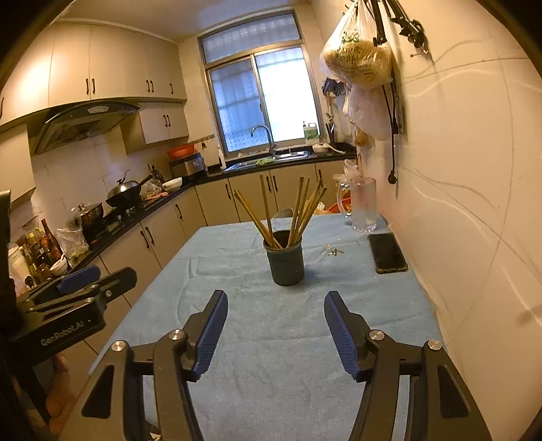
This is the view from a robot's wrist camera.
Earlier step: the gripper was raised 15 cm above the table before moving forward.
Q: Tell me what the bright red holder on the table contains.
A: The holder is dark, not red; it contains sticks.
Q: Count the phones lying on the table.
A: One phone.
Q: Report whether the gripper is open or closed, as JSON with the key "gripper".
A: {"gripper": "open"}
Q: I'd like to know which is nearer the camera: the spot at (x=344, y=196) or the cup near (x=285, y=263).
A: the cup near (x=285, y=263)
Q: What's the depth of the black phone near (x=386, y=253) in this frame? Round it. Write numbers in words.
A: forty-six centimetres
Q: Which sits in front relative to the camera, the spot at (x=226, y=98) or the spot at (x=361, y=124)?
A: the spot at (x=361, y=124)
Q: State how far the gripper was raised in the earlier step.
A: The gripper was raised 15 cm.
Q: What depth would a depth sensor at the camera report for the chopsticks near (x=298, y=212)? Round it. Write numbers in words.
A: thirty-eight centimetres
